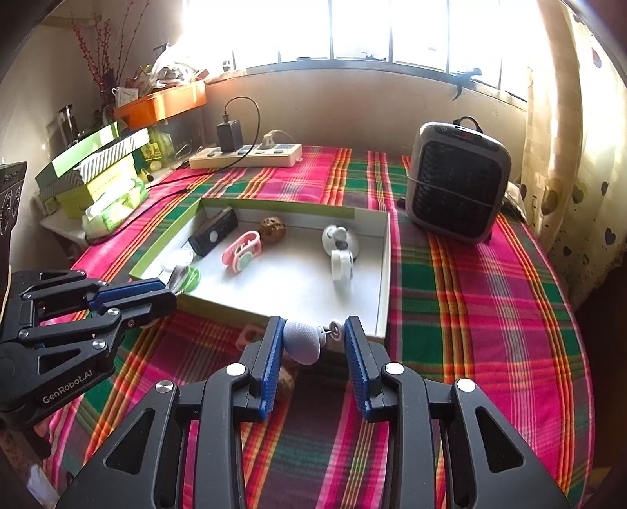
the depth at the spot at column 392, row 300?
20.4 cm.
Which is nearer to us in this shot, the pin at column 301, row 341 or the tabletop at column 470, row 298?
The pin.
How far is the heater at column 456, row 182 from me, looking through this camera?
21.2 cm.
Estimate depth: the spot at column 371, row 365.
7.9 cm.
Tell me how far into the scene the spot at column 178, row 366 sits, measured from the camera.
16.3 cm.
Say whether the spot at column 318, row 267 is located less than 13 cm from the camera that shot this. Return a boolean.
False
